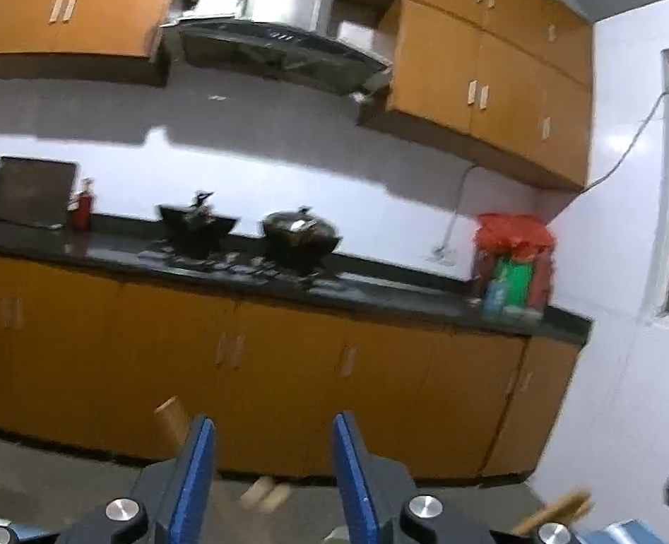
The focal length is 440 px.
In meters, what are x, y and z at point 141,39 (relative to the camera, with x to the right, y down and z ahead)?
(-0.666, -0.876, 1.326)

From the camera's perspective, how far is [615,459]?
4.722 feet

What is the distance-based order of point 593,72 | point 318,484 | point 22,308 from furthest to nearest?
point 593,72, point 318,484, point 22,308

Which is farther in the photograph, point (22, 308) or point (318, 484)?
point (318, 484)

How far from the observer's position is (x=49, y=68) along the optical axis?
1.41 metres

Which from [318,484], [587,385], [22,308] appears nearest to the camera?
[22,308]

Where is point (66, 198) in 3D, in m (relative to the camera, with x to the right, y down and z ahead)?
(-1.138, -0.349, 1.612)

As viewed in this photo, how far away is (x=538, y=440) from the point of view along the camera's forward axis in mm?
1829

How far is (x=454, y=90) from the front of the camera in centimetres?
167.4

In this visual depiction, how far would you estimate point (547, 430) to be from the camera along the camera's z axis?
183.3 centimetres

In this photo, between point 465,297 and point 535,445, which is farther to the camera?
point 465,297

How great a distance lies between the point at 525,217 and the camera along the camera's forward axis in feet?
7.08

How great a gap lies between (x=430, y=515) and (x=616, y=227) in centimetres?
212.4

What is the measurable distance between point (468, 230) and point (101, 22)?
6.320ft

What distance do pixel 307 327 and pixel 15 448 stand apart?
1.20 meters

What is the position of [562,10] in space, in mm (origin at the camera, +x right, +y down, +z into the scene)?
(1252, -1396, 1773)

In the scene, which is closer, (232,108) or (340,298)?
(340,298)

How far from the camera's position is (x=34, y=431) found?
1226 millimetres

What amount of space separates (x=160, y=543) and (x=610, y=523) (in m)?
2.02

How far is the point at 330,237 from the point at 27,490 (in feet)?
4.63

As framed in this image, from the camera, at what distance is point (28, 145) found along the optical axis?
1.57m

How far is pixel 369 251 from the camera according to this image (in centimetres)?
205.7

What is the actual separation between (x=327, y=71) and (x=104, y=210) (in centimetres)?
112.1
